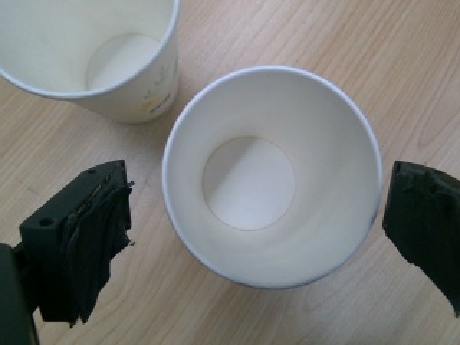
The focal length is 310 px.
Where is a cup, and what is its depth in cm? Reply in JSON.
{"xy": [273, 164], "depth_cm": 18.2}
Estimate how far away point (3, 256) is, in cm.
6.2
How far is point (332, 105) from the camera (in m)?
0.109
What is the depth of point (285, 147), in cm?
17.5
